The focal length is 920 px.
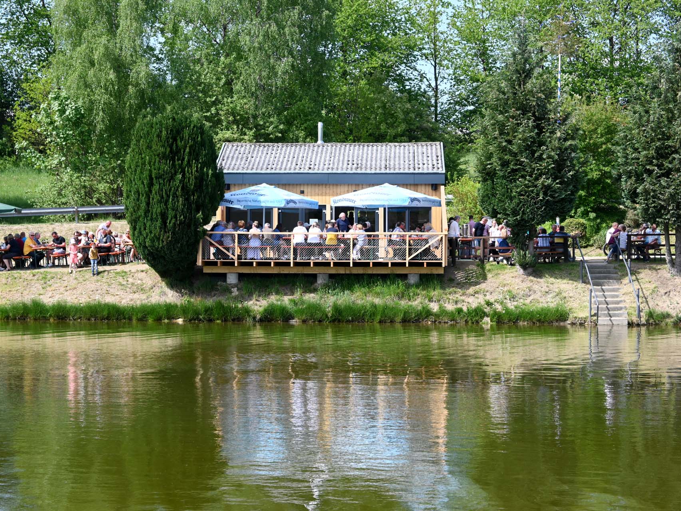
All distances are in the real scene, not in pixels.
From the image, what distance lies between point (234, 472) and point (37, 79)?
151 feet

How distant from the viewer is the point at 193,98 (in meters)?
44.9

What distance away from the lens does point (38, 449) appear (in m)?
13.4

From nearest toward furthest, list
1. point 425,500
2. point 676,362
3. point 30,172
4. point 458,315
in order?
point 425,500 → point 676,362 → point 458,315 → point 30,172

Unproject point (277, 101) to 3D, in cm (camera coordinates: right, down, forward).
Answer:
(-299, -735, 4388)

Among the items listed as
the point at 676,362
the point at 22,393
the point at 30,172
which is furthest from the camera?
the point at 30,172

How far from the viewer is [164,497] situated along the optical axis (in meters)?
11.3

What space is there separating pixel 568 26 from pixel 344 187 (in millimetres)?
25570

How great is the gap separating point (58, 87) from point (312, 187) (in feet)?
67.4

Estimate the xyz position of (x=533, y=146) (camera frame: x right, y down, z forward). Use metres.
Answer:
(6.25, -3.53, 29.78)

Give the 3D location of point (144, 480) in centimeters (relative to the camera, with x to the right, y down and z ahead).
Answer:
(-256, 294, 1198)

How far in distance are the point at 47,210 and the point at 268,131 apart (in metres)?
11.1

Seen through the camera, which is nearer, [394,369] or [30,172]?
[394,369]

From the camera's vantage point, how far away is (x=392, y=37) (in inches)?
2151

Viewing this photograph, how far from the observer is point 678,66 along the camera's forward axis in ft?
95.1

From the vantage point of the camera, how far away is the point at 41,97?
49.0 m

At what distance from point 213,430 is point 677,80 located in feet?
68.7

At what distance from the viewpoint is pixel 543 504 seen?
11.1m

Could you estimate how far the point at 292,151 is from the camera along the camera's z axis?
114 ft

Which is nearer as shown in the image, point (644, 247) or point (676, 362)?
point (676, 362)

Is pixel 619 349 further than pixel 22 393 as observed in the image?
Yes

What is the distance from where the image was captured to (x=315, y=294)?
29.4 meters

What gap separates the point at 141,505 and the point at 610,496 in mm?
5718
